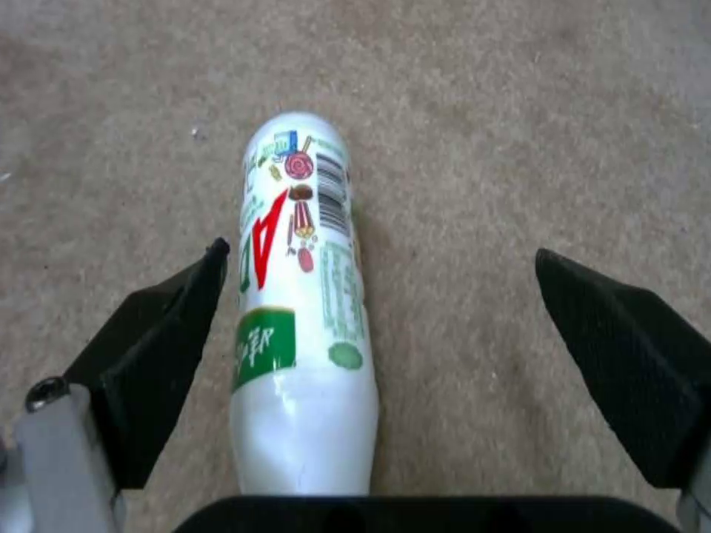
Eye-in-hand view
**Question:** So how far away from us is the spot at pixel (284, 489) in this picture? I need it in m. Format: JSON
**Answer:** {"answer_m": 0.097}

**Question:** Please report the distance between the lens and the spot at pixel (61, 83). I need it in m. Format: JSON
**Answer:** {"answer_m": 0.213}

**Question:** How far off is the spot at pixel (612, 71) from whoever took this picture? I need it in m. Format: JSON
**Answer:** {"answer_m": 0.288}

